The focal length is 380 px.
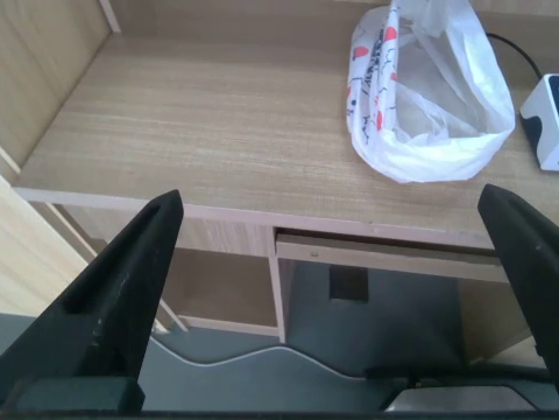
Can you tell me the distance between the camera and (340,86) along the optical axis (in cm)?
56.7

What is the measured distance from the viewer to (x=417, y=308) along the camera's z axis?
3.612 ft

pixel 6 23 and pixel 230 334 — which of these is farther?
pixel 230 334

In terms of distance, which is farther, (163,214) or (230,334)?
(230,334)

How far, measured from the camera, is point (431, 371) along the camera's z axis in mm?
1002

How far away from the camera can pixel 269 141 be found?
0.51 metres

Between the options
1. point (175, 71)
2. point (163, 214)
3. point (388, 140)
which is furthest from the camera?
point (175, 71)

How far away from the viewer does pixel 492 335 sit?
881 mm

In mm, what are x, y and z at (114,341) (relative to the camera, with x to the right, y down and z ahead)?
(-35, 28, 82)

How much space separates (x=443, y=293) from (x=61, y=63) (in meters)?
1.07

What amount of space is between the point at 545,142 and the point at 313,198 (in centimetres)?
29.6

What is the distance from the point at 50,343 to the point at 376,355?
3.518 feet

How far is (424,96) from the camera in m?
0.54

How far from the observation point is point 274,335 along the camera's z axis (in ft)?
3.46

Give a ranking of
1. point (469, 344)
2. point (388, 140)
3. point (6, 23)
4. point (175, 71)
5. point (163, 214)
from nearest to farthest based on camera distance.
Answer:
point (163, 214) < point (388, 140) < point (6, 23) < point (175, 71) < point (469, 344)

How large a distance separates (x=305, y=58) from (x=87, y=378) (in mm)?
607

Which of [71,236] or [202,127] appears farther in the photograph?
[71,236]

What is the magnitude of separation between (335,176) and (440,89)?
222mm

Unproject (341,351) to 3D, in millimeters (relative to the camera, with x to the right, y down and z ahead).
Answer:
(170, 387, 1042)

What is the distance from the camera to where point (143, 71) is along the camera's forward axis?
589mm

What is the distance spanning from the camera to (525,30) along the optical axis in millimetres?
652

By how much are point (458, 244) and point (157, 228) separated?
0.42 meters

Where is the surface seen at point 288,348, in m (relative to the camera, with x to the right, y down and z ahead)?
(0.024, 0.380, 1.055)
